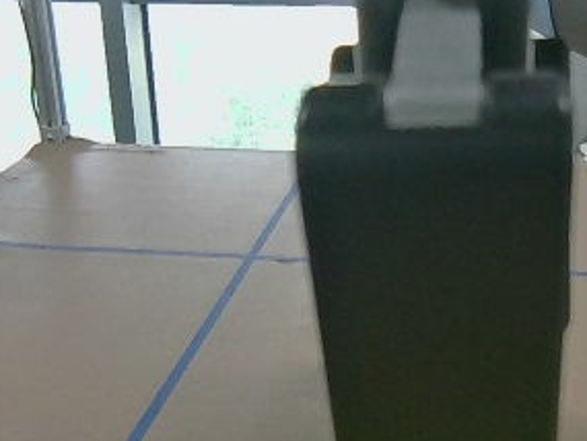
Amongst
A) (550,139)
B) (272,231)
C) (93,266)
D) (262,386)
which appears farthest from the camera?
(272,231)

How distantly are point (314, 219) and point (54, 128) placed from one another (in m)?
1.391

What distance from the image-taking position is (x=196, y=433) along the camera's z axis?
719mm

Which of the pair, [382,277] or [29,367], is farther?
[29,367]

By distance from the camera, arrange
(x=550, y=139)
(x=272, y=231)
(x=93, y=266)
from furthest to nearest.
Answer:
(x=272, y=231), (x=93, y=266), (x=550, y=139)

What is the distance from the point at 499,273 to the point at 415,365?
17mm

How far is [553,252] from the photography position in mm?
105

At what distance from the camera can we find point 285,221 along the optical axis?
1140 mm

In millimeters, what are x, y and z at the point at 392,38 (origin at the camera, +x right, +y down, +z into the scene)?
(13, -24, 125)

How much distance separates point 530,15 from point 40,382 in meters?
0.730

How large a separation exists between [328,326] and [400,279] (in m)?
0.012

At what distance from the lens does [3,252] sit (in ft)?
3.513

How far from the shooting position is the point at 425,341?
113 millimetres

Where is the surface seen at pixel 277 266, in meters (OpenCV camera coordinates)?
(-0.017, 0.049, 1.013)

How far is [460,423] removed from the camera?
12.0cm

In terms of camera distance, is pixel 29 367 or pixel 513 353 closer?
pixel 513 353

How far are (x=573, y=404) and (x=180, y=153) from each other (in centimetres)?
81.8

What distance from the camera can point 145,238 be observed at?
1.100 meters

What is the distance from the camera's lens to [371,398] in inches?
4.70

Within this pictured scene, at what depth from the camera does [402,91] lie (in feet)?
0.344

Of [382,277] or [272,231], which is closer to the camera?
[382,277]

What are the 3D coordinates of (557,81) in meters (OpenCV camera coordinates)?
(0.029, -0.015, 0.104)

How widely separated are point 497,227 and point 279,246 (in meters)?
0.960
